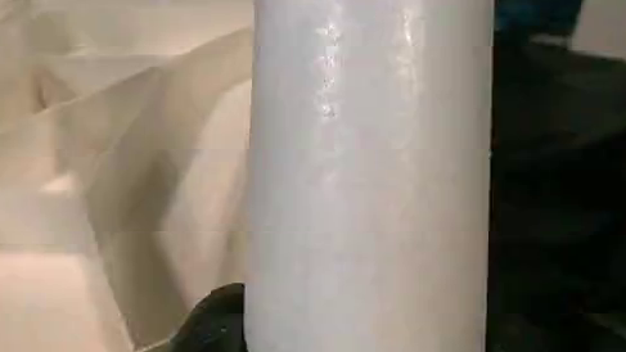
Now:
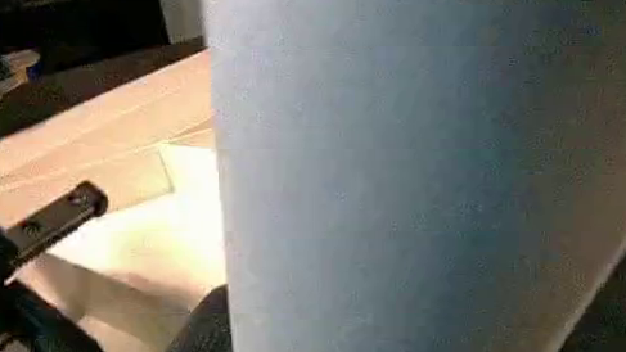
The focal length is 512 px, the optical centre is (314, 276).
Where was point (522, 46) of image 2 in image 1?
moved
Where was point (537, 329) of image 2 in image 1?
on the gripper
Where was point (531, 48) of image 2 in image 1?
moved
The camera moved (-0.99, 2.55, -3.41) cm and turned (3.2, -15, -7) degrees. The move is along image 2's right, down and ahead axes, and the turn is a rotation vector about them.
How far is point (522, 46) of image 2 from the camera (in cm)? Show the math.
Same point in image 1: it moved, so can't triangulate
Depth by eye ≈ 3.6 cm
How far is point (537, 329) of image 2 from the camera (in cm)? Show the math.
Same point in image 1: it moves with the camera, so can't triangulate
Depth by eye ≈ 5.5 cm
